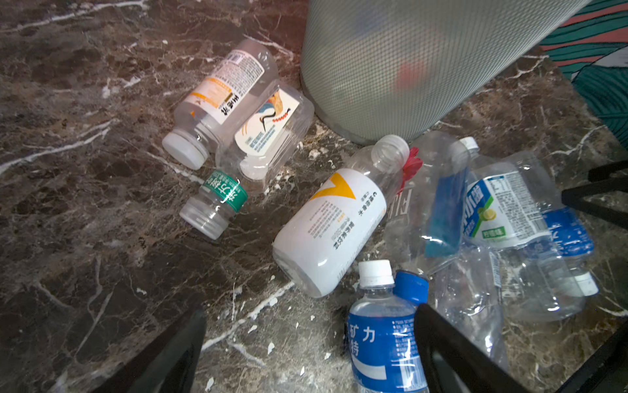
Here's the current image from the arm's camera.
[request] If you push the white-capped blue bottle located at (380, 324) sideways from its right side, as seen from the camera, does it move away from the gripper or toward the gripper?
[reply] Toward the gripper
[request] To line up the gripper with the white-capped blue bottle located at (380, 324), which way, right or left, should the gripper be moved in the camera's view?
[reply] Right
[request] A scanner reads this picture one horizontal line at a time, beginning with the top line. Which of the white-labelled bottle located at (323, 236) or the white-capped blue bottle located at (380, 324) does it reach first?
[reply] The white-labelled bottle
